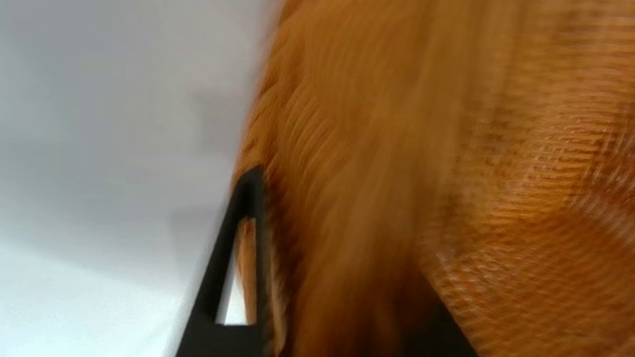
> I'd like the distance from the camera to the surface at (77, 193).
about 0.179 meters
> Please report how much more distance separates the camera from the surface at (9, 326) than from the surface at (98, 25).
about 0.046 meters
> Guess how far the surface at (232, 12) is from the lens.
about 0.172 meters
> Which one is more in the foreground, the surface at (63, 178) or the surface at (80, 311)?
the surface at (63, 178)
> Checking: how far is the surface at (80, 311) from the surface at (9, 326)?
about 0.031 meters
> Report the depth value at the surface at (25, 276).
about 0.186 meters
